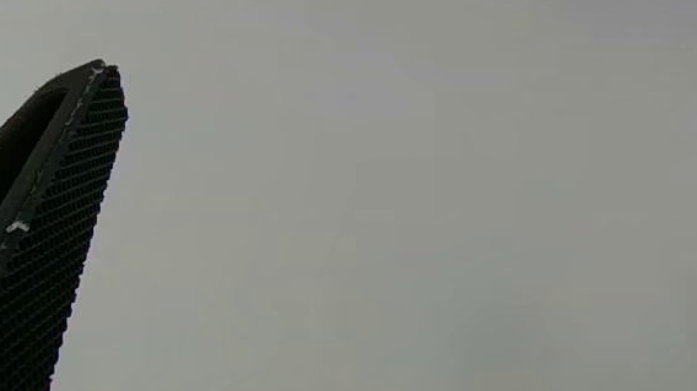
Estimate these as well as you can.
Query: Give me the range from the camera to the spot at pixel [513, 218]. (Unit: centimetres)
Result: About 29.4cm.
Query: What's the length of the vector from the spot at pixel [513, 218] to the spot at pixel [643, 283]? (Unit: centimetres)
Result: About 4.9cm.
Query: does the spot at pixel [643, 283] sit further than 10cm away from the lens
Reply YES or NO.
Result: YES.
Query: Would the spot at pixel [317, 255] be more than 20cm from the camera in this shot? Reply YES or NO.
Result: YES.
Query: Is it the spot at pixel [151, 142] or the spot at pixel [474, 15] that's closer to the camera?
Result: The spot at pixel [151, 142].
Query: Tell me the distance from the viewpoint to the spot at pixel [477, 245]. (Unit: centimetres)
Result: About 28.3cm.
